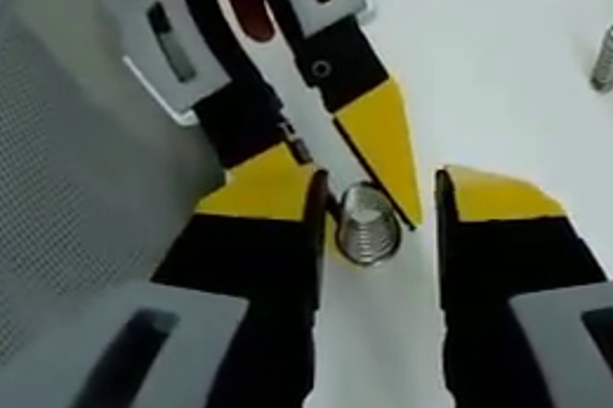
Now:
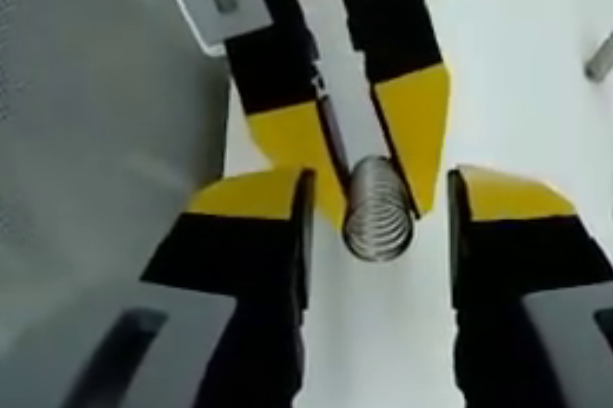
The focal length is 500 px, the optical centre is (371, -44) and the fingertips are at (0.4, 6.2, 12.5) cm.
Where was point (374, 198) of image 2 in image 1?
[361, 218]
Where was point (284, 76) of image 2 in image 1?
[252, 125]
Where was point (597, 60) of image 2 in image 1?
[601, 67]
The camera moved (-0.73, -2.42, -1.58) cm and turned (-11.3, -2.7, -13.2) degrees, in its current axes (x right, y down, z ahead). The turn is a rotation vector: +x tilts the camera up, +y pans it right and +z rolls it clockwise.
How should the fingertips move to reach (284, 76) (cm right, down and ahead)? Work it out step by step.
Same point in image 1: (252, 125)
Lens distortion: large, but it has little effect on this depth
With the camera's turn undone = (252, 125) rotated by (11.3, 2.7, 13.2) degrees = (258, -7)
Parallax in y = -7 - 76 = -83 px
Pixels from centre = -7 - (-44) = 37 px
Depth = (focal length * move down - pixels from centre * move ahead) / parallax = (500 * (-2.42) - 37 * (-1.58)) / (-83) = (-1210 - (-58.46)) / (-83) = -1151.54 / (-83) = 13.9 cm
Right of the camera: about -2.5 cm
Down from the camera: about 3.5 cm
From the fingertips = (right, down, depth) - fingertips = (-2.5, 3.5, 13.9) - (0.4, 6.2, 12.5) = (-2.9, -2.7, 1.4) cm
Between the fingers? no
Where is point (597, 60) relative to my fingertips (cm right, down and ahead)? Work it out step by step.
Same point in image 1: (601, 67)
Lens distortion: too large to triangulate
Depth: about 29.6 cm
Right of the camera: about 14.7 cm
Down from the camera: about 6.7 cm
From the fingertips = (right, down, depth) - fingertips = (14.7, 6.7, 29.6) - (0.4, 6.2, 12.5) = (14.3, 0.5, 17.1) cm
Between the fingers? no
